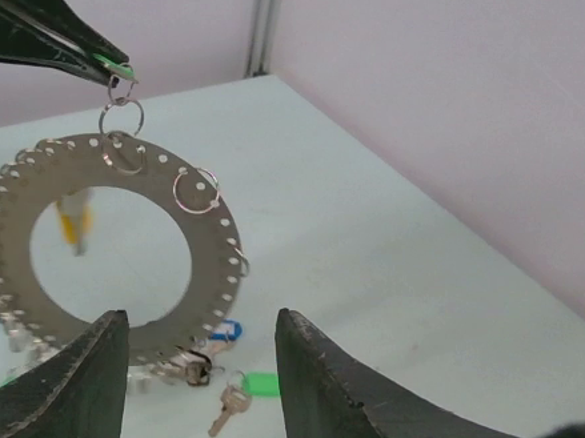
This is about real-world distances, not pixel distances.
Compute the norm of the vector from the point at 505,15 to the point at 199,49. 46.5 centimeters
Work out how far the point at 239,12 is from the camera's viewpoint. 92.8 centimeters
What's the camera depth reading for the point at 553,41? 61.6 centimeters
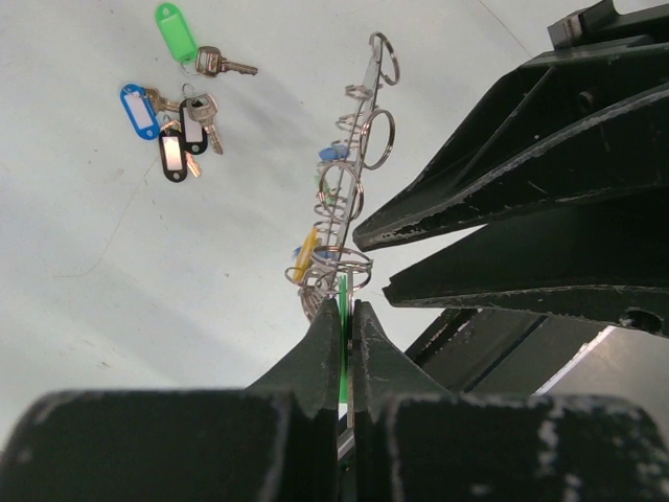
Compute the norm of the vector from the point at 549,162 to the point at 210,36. 36.2 centimeters
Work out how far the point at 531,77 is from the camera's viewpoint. 13.4 centimeters
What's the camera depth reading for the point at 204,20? 38.4 centimeters
